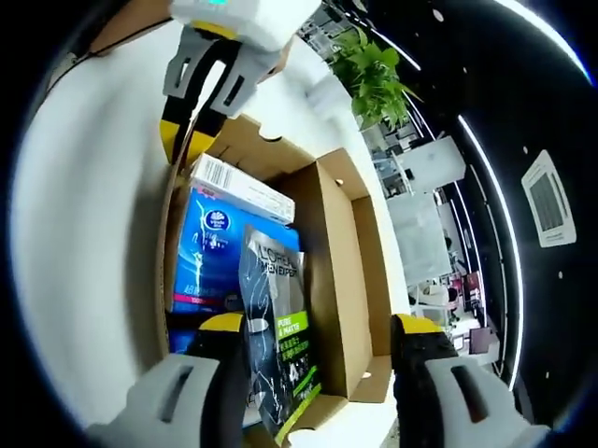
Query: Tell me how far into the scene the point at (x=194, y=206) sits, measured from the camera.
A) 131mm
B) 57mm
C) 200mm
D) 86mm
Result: A
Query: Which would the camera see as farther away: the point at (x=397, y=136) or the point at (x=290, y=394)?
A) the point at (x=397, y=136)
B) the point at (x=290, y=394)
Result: A
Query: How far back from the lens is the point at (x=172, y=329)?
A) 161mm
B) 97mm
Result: B
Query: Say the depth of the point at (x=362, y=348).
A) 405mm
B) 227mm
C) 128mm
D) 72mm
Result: B
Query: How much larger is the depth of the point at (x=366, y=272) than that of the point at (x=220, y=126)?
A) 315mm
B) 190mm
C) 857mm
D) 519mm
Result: B
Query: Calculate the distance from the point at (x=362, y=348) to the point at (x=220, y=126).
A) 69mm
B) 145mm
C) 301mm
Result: C
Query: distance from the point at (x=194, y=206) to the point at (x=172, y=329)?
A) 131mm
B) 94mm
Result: B
